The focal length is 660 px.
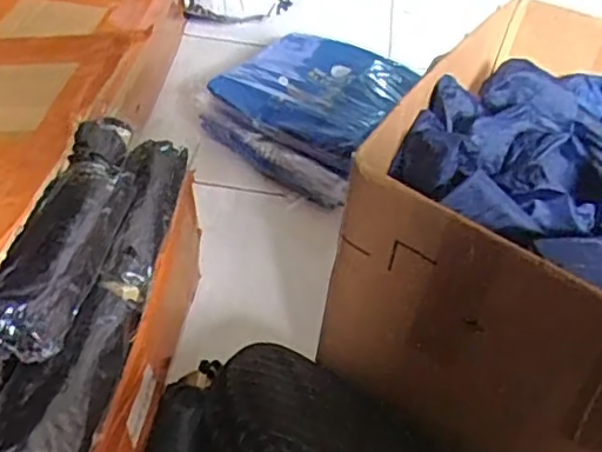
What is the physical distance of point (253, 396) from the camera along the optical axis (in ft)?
1.91

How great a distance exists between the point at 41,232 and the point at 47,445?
0.516ft

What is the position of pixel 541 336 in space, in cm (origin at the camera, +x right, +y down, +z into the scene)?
(17.0, 7.8, 47.3)

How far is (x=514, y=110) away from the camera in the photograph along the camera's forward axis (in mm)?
640

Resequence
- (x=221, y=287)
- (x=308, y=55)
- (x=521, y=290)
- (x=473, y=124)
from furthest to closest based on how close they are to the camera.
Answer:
(x=308, y=55) > (x=221, y=287) > (x=473, y=124) > (x=521, y=290)

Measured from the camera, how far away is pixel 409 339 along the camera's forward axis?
0.53 m

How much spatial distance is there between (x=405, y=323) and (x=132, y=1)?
0.72m

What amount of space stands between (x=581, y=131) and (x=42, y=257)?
52.7cm

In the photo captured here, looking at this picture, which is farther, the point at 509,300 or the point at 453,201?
the point at 453,201

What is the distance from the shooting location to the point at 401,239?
19.13 inches

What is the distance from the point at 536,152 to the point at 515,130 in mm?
29

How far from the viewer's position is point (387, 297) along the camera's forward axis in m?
0.53

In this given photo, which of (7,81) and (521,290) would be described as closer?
(521,290)

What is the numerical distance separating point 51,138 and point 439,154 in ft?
0.98

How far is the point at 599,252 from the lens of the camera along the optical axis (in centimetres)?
52.8

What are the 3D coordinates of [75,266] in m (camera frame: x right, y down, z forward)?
(-0.173, 0.031, 0.506)

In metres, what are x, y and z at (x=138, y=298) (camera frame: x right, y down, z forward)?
(-0.135, 0.060, 0.547)

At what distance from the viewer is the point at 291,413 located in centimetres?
56.9

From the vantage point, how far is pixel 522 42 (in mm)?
676

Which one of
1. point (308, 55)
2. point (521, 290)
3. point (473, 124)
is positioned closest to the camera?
point (521, 290)

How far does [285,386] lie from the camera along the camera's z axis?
58.5 centimetres

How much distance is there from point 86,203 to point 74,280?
7.2 cm

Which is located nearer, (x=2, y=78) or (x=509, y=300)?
(x=509, y=300)
